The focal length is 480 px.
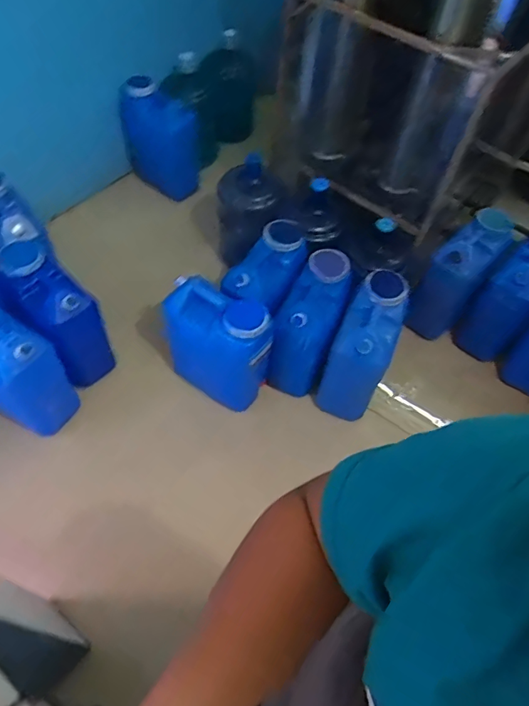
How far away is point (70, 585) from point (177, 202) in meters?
1.906

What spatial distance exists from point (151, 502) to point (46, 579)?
1.168 ft

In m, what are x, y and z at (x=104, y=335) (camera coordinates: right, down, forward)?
(-0.497, -0.054, 1.493)

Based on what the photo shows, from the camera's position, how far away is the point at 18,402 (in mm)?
1405

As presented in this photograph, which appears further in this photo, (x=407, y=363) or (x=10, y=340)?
(x=407, y=363)

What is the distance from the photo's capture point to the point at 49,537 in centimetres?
141.9

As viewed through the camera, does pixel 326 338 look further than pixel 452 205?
No

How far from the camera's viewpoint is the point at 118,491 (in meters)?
1.468

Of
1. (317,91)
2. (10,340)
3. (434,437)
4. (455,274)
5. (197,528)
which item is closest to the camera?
(434,437)

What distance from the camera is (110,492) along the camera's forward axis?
146.6 cm

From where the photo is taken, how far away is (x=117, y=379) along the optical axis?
152.5 centimetres

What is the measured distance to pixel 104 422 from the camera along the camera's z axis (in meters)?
1.491

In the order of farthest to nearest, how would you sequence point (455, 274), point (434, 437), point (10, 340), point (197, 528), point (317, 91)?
point (317, 91)
point (455, 274)
point (197, 528)
point (10, 340)
point (434, 437)

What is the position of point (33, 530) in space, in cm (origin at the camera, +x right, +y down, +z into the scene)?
(-68.3, 52.3, 142.1)

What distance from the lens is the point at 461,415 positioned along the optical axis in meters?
1.724

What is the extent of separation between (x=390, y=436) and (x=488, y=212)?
0.820 m

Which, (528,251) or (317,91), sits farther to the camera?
(317,91)

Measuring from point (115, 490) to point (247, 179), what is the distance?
1111mm

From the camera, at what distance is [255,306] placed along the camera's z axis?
1.357m

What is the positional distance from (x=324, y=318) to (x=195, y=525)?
2.404 ft

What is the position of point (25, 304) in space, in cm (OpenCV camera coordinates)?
(-70.3, -14.3, 141.3)

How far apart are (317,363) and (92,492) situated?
0.808 metres

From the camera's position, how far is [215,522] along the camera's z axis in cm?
144.4
